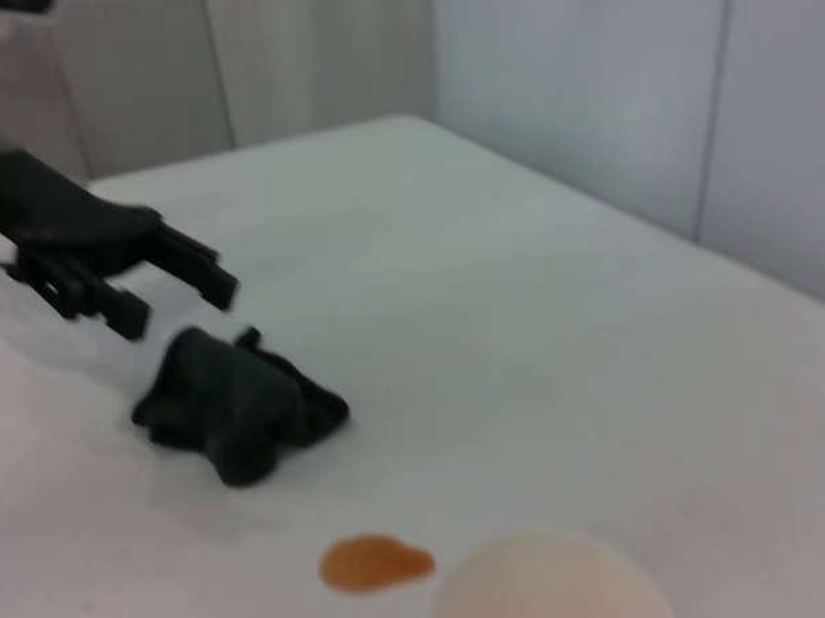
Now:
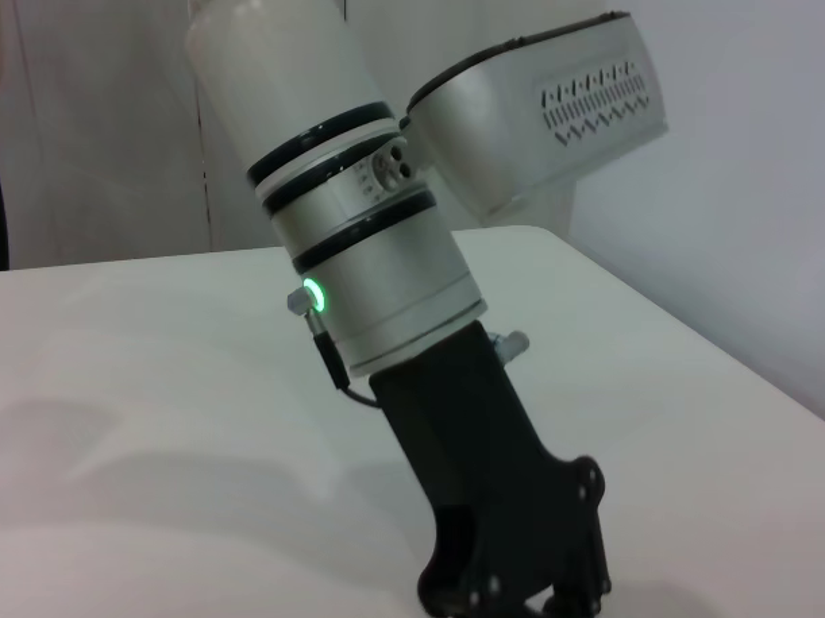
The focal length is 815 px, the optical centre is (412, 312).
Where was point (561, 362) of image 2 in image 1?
[442, 228]
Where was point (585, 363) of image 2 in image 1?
[464, 226]
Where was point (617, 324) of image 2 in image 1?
[492, 190]
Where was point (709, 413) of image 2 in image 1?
[575, 248]
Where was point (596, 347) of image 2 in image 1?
[473, 211]
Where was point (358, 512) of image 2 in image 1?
hidden
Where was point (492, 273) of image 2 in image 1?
[373, 164]
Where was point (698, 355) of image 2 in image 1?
[565, 204]
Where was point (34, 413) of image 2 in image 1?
out of view
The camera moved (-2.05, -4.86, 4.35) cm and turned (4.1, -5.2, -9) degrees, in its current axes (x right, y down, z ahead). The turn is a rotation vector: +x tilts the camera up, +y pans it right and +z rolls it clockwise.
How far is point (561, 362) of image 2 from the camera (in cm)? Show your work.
Same point in image 1: (442, 228)
Lens distortion: small
With the camera's turn undone = (442, 228) rotated by (-4.1, 5.2, 9) degrees = (524, 298)
Disparity in y = 298 - 362 = -64 px
Pixels from centre = 298 - 312 = -14 px
Depth = (focal length * move down - pixels from centre * move ahead) / disparity = (815 * (-4.86) - (-14) * 4.35) / (-64) = (-3960.9 - (-60.9)) / (-64) = -3900 / (-64) = 60.9 cm
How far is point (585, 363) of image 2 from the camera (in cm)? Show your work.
Same point in image 1: (464, 226)
Lens distortion: small
With the camera's turn undone = (464, 226) rotated by (-4.1, 5.2, 9) degrees = (547, 299)
Disparity in y = 299 - 363 = -64 px
Pixels from centre = 299 - 312 = -13 px
Depth = (focal length * move down - pixels from centre * move ahead) / disparity = (815 * (-4.86) - (-13) * 4.35) / (-64) = (-3960.9 - (-56.55)) / (-64) = -3904.35 / (-64) = 61.0 cm
